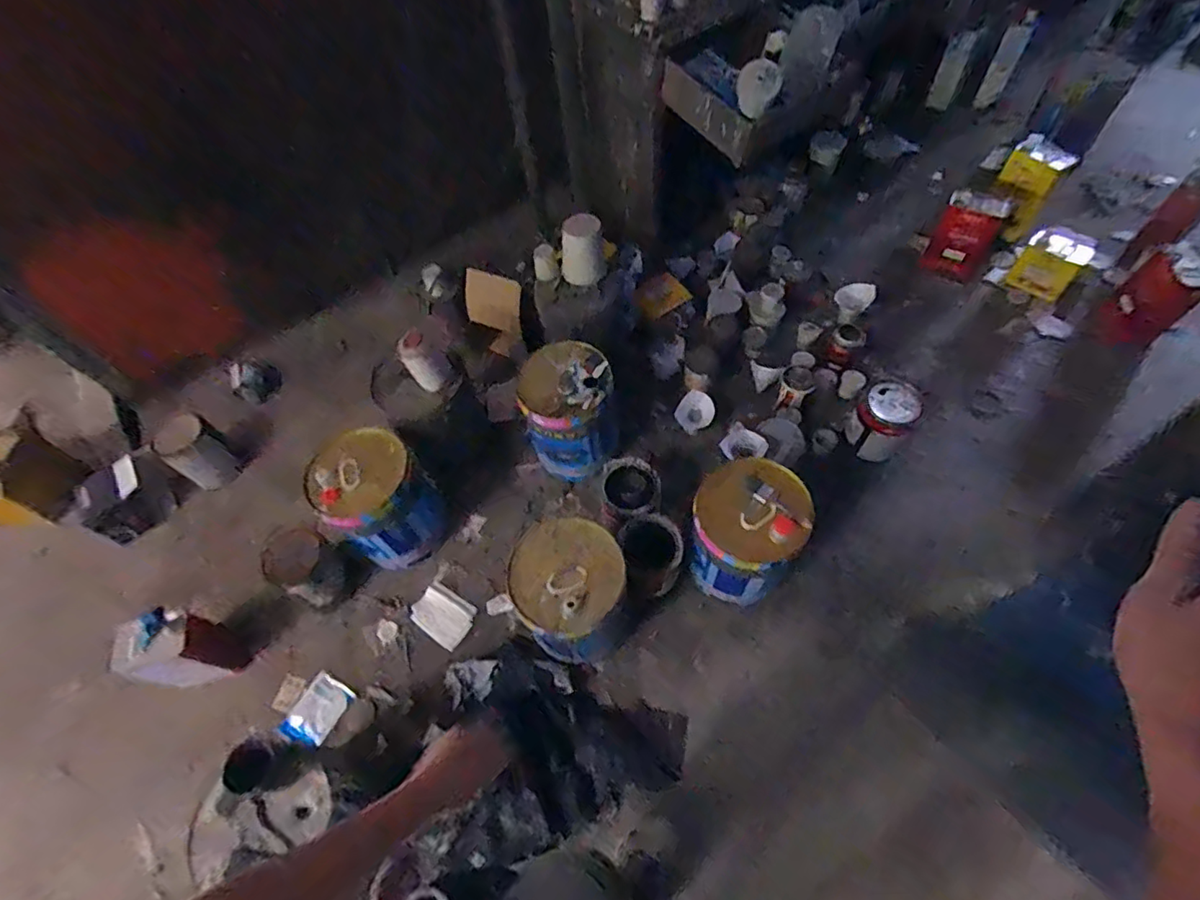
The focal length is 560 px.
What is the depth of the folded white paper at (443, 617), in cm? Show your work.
Edge pixels: (420, 598), (468, 634)
Physical size: about 16.4 cm
Size in pixels = sqrt((468 - 420)^2 + (634 - 598)^2) = 60 px
Distance from the camera = focal length * physical size / size in pixels = 560 * 16.4 / 60 = 153.1 cm
